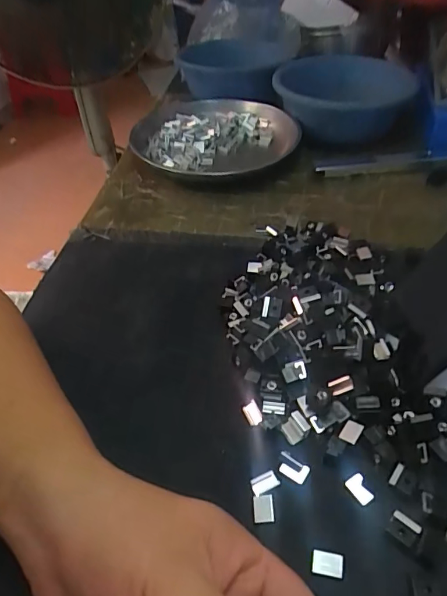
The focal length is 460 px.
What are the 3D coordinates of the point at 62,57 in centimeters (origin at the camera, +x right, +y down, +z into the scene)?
(-35.3, -52.7, 101.3)

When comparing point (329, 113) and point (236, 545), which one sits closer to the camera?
point (236, 545)

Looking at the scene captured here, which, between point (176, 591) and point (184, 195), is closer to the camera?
point (176, 591)

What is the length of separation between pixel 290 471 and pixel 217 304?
0.158 metres

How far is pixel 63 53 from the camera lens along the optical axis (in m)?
1.003

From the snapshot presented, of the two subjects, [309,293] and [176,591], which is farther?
[309,293]

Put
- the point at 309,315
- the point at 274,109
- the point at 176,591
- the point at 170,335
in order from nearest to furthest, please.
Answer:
the point at 176,591
the point at 309,315
the point at 170,335
the point at 274,109

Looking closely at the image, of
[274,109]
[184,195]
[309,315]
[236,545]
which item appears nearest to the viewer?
[236,545]

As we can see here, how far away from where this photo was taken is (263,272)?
0.421 metres

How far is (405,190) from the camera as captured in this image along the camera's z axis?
1.847 ft

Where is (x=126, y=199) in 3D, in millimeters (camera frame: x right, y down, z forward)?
(-120, -122, 572)

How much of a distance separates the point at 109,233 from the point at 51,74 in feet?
2.418

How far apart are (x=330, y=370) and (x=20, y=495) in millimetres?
209

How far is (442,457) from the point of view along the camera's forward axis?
0.292 meters

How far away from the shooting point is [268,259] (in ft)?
1.396

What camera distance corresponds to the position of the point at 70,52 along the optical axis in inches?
40.15

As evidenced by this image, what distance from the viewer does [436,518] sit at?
0.883 feet

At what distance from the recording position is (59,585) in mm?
199

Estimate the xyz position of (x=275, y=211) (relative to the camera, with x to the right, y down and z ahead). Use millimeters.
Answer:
(60, -99, 530)

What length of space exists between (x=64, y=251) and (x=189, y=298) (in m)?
0.166

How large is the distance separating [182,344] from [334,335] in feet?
0.412

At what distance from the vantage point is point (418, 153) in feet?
1.980

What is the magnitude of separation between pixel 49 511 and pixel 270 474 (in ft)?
0.465
